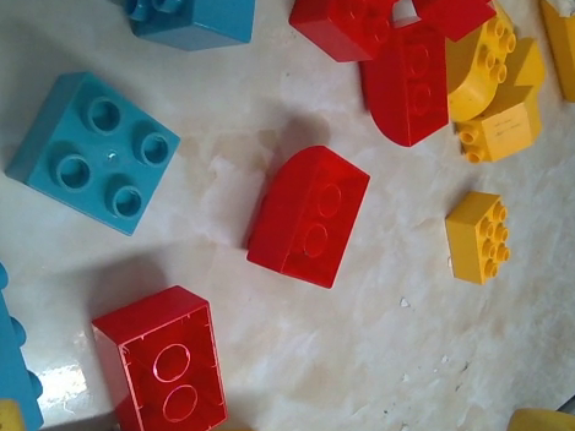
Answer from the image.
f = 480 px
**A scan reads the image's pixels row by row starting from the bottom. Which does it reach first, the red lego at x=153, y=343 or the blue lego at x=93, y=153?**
the red lego

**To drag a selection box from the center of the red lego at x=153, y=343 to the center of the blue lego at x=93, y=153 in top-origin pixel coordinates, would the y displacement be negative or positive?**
negative

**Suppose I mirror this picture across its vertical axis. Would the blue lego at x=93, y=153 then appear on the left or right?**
right

